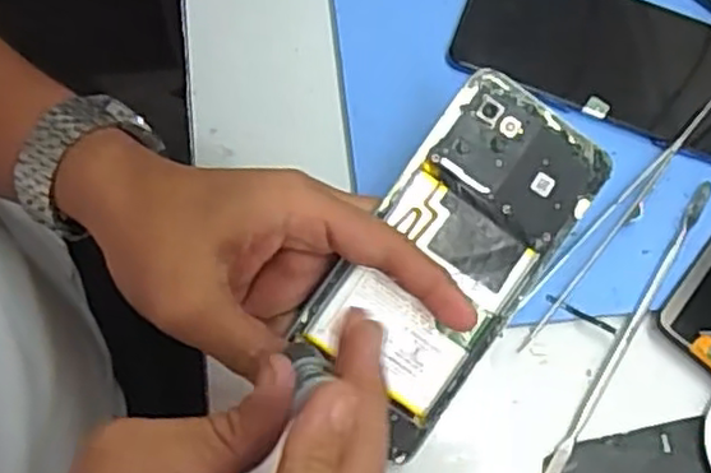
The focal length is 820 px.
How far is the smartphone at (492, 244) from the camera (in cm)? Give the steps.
Opposite edges: (522, 87), (305, 391)
True size parallel to the image plane ≈ 15.8 cm
Apparent size = √((522 − 305)² + (391 − 87)²) = 374 px
Distance = focal length × true size / apparent size = 820 × 15.8 / 374 = 34.6 cm
